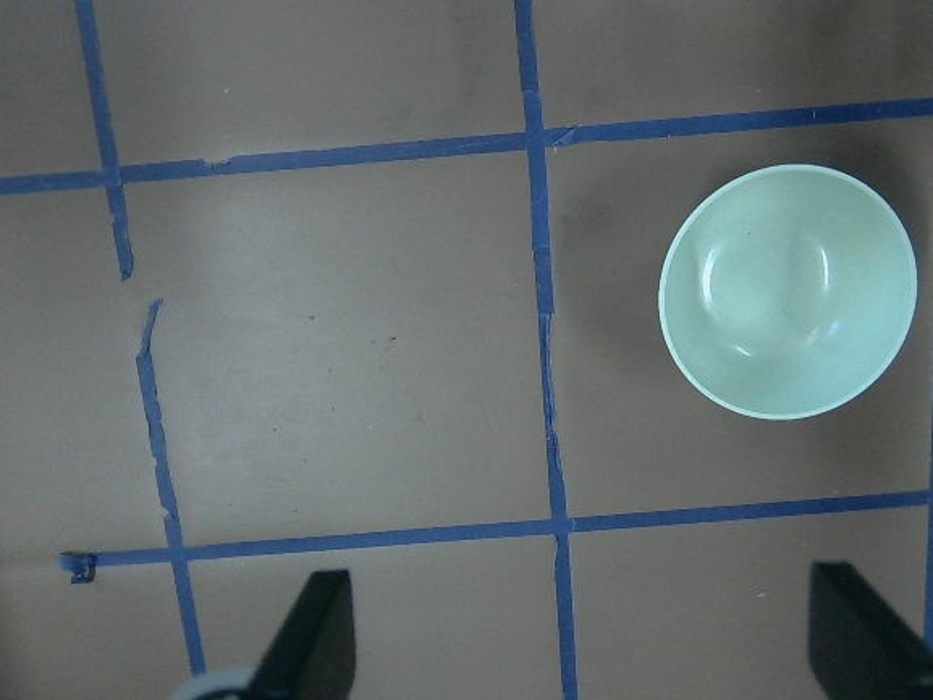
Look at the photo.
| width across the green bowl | 13 centimeters |
